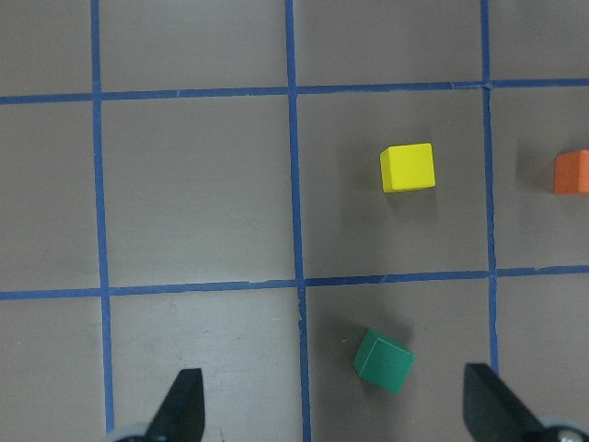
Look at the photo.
How big is the gap between the gripper tips and the yellow cube at pixel (407, 166) in centimetres? Just the number.
36.2
What forward advance puts the fingertips level with the green cube at pixel (384, 362) in centimetres? Just the number.
30.7
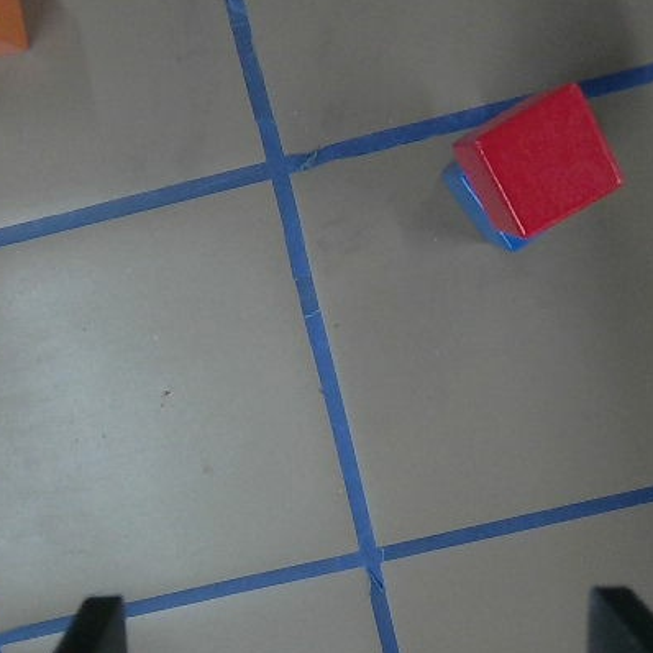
How big is the gap between the gripper tips and the red block at pixel (538, 161) in centimetres? Just the number.
23.4
